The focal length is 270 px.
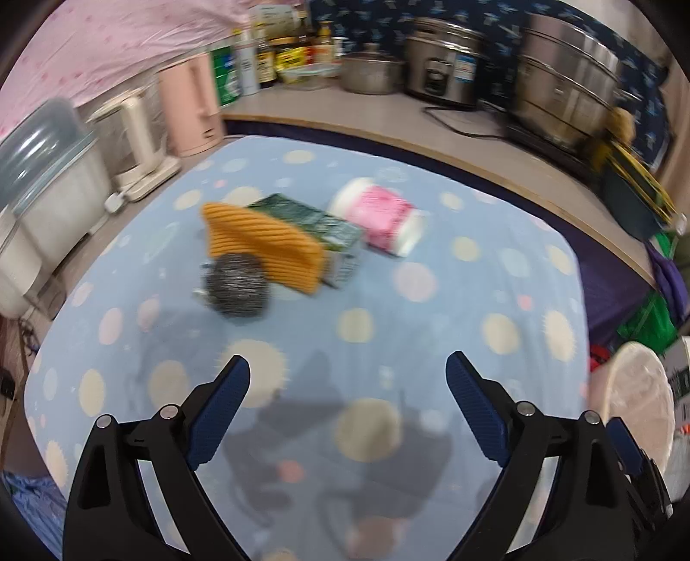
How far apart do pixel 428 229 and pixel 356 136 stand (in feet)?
0.835

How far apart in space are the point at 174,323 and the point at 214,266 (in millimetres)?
83

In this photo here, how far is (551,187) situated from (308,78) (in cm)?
66.3

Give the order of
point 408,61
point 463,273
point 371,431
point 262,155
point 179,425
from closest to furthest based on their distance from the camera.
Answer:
point 179,425, point 371,431, point 463,273, point 262,155, point 408,61

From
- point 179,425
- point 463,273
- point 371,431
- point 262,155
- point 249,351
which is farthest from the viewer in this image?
point 262,155

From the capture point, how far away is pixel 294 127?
0.483m

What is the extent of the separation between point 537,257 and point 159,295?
1.551 ft

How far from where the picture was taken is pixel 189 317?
228 millimetres

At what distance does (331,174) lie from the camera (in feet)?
1.230

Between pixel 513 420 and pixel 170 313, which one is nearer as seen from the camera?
pixel 513 420

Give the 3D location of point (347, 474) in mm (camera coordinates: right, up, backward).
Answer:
(1, -145, -159)

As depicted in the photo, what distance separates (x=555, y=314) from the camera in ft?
0.799

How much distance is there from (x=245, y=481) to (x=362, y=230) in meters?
0.235

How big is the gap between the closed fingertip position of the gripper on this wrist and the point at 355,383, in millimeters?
88

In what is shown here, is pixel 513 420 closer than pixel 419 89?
Yes

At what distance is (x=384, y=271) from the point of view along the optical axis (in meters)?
0.270

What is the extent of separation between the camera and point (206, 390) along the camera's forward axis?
8.1 cm

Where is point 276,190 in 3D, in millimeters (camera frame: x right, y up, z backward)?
(-97, 125, -349)

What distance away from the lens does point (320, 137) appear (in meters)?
0.468

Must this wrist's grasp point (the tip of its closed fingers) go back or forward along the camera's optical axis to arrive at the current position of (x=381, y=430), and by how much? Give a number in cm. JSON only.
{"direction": "forward", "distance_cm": 5.0}

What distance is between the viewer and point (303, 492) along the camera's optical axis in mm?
148

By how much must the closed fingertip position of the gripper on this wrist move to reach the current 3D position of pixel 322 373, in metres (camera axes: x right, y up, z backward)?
(-0.019, -0.041, -0.076)

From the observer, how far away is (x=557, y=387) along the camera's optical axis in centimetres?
19.5

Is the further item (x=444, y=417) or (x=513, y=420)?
(x=444, y=417)

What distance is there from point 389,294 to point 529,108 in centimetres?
57.2

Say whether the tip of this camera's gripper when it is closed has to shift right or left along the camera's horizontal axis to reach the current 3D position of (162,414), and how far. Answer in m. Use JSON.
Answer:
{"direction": "left", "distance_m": 0.059}

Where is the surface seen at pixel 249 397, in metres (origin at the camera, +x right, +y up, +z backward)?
(-0.078, -0.095, -0.190)
